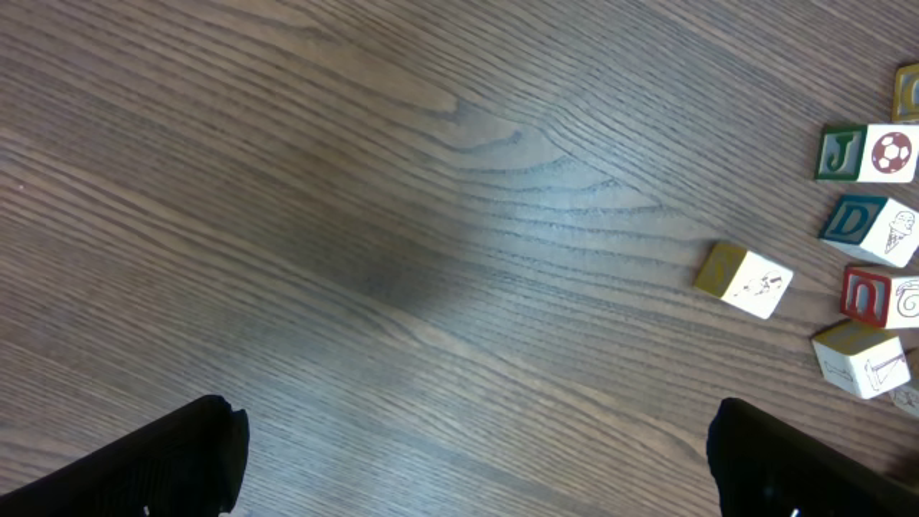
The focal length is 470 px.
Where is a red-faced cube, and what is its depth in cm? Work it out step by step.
Pixel: (879, 292)
Opposite edges: (879, 326), (882, 267)
Size in the image = sqrt((882 - 879)^2 + (326 - 267)^2) = 59 px
Real size: about 3.4 cm
Distance = focal length * real size / size in the image = 470 * 3.4 / 59 = 27.1 cm
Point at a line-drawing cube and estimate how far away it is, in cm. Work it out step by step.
Pixel: (869, 151)
Opposite edges: (867, 125), (867, 181)
Size in the image = 181 - 125 = 56 px
Real size: about 2.9 cm
Distance = focal length * real size / size in the image = 470 * 2.9 / 56 = 24.3 cm
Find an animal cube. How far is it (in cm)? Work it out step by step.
Pixel: (741, 277)
Opposite edges: (732, 303), (755, 255)
Size in the image = sqrt((755 - 732)^2 + (303 - 255)^2) = 53 px
Real size: about 2.8 cm
Distance = focal length * real size / size in the image = 470 * 2.8 / 53 = 24.8 cm
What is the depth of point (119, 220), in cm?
25.6
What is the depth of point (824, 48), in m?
0.261
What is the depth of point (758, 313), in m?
0.255
